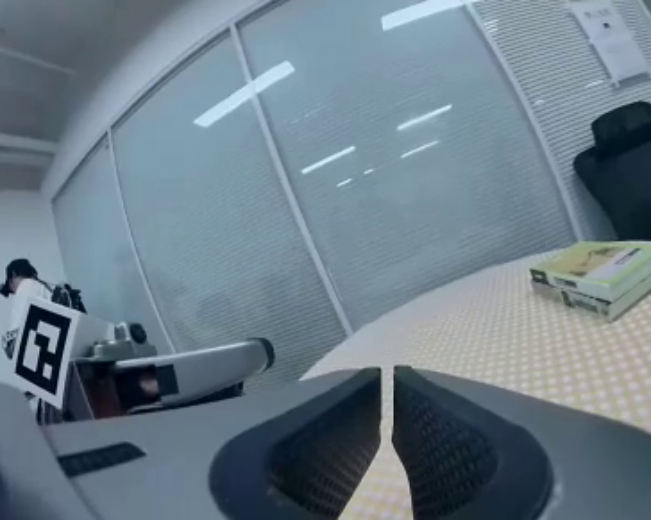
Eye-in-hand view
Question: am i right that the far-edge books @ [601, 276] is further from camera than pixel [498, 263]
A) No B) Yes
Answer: A

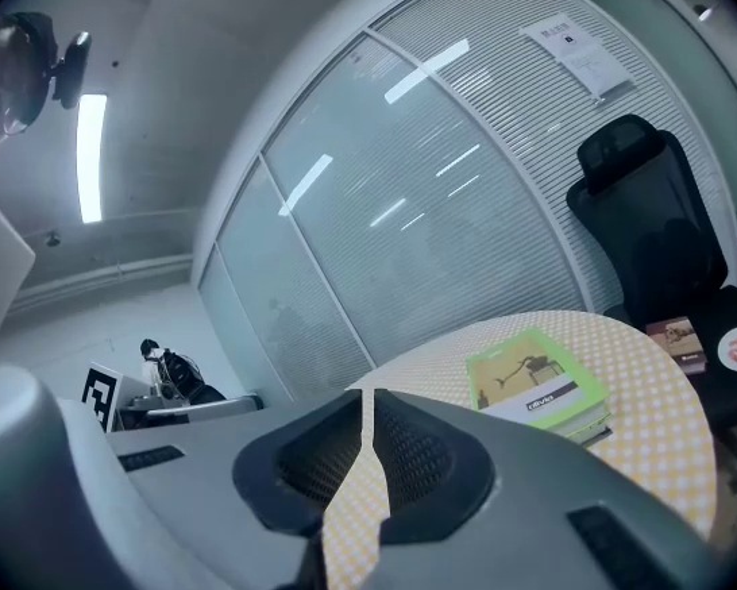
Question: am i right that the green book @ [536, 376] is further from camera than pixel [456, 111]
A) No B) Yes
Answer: A

